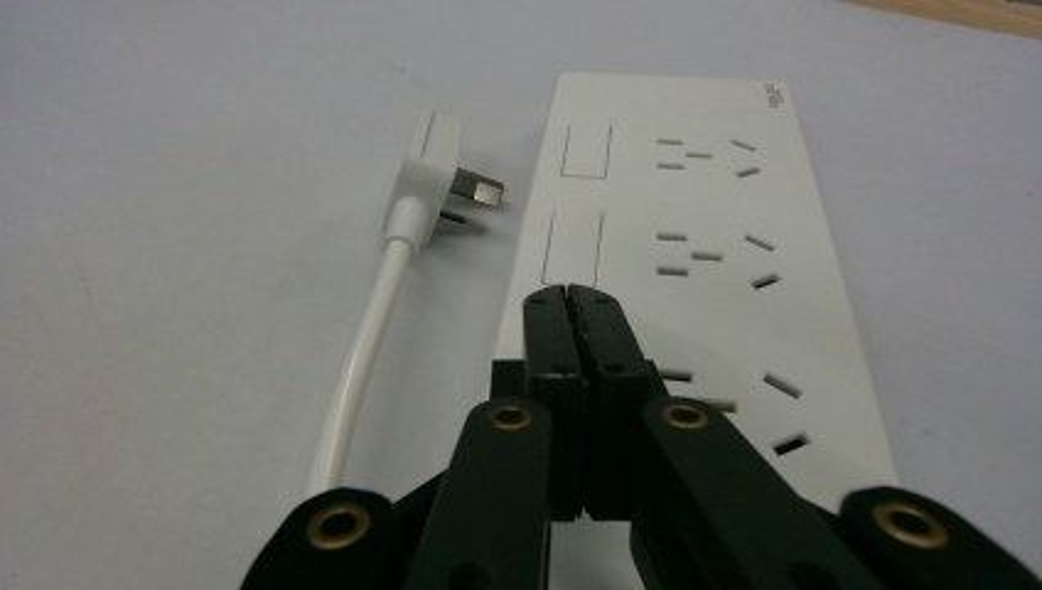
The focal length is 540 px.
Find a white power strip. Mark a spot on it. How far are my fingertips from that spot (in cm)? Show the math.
Where the fingertips would meet: pixel (562, 325), depth ≈ 11.2 cm
White power strip: pixel (674, 217), depth ≈ 15.1 cm
Forward = object depth − fingertip depth = 15.1 − 11.2 = 3.9 cm
Right of the fingertips ≈ 3.5 cm
Down from the fingertips ≈ -2.8 cm
Distance = √(forward² + right² + down²) = √(3.9² + 3.5² + (-2.8)²) = 5.9 cm
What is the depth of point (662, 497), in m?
0.064
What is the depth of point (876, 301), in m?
0.159
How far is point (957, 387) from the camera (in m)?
0.141
